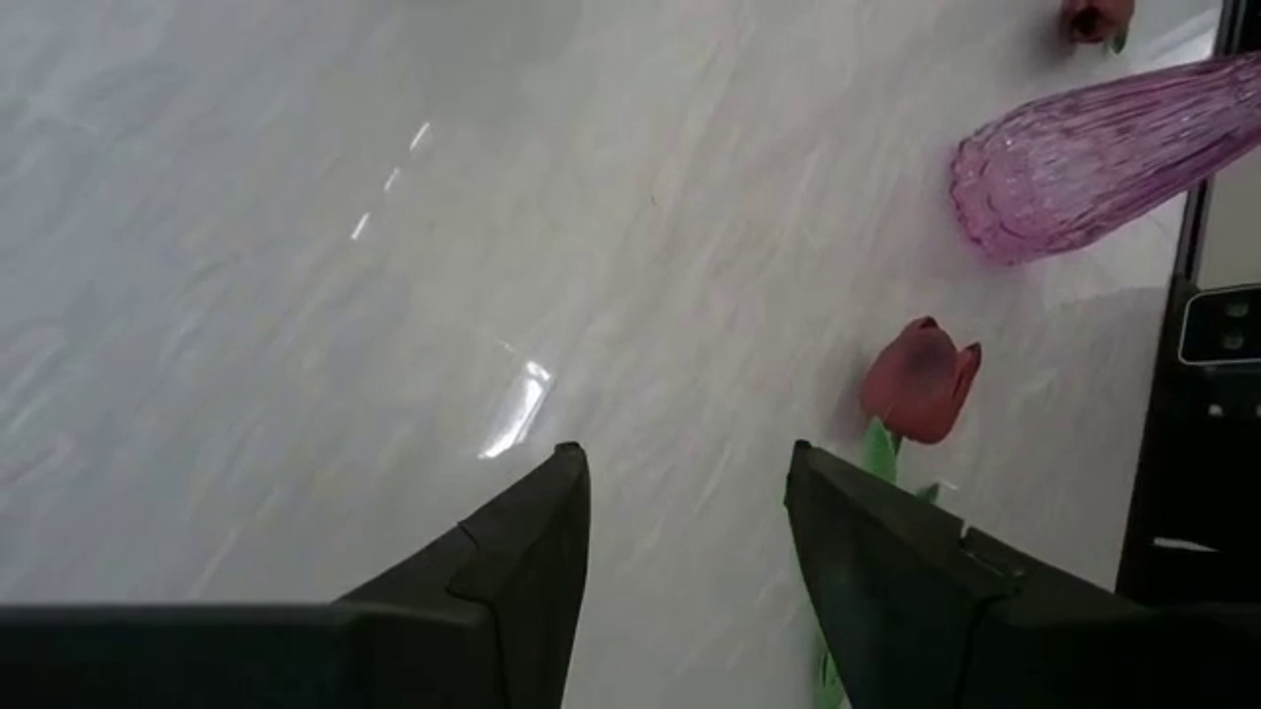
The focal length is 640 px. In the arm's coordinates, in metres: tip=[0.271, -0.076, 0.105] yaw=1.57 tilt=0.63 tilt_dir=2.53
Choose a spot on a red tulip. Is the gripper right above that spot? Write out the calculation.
Red tulip: pixel (917, 385)
Going straight down, the gripper lands at: (533, 467)
Offset right in the image ≈ 0.135 m
Offset up in the image ≈ 0.030 m
Image right, in the arm's axes = (cos(yaw), sin(yaw)) = (cos(1.57), sin(1.57)) = (0.001, 1.000)
Image up, in the arm's axes = (-sin(yaw), cos(yaw)) = (-1.000, 0.001)
Move = offset right × image right + offset up × image up = 0.135 × (0.001, 1.000) + 0.030 × (-1.000, 0.001) = (-0.030, 0.135) m
Target = tip + move = (0.271, -0.076) + (-0.030, 0.135) = (0.241, 0.059) m
Length of the move = √((-0.030)² + 0.135²) = 0.138 m
Lined up (within 0.02 m)? 0.138 ≥ 0.02, so no
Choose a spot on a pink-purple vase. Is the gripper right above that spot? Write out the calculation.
Pink-purple vase: pixel (1110, 146)
Going straight down, the gripper lands at: (533, 467)
Offset right in the image ≈ 0.205 m
Offset up in the image ≈ 0.122 m
Image right, in the arm's axes = (cos(yaw), sin(yaw)) = (cos(1.57), sin(1.57)) = (0.001, 1.000)
Image up, in the arm's axes = (-sin(yaw), cos(yaw)) = (-1.000, 0.001)
Move = offset right × image right + offset up × image up = 0.205 × (0.001, 1.000) + 0.122 × (-1.000, 0.001) = (-0.122, 0.205) m
Target = tip + move = (0.271, -0.076) + (-0.122, 0.205) = (0.149, 0.129) m
Length of the move = √((-0.122)² + 0.205²) = 0.239 m
Lined up (within 0.02 m)? 0.239 ≥ 0.02, so no
